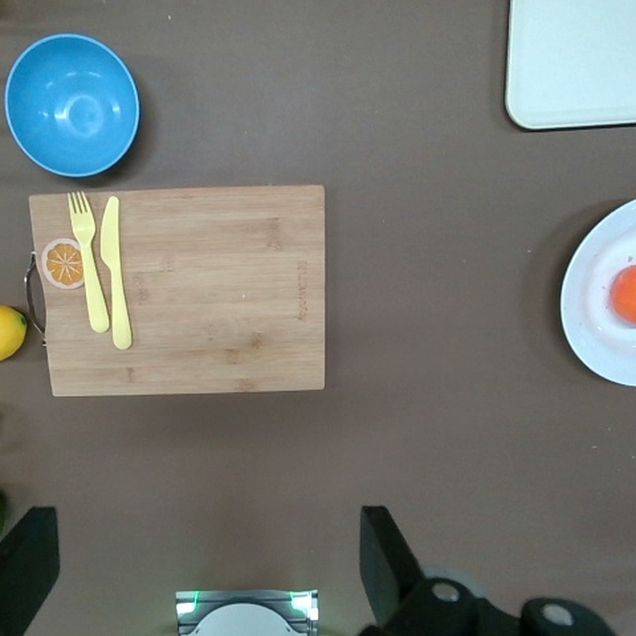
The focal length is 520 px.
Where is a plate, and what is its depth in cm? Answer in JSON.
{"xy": [600, 284], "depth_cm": 59.0}
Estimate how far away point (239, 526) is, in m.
0.672
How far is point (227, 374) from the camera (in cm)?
61.5
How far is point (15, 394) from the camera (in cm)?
63.3
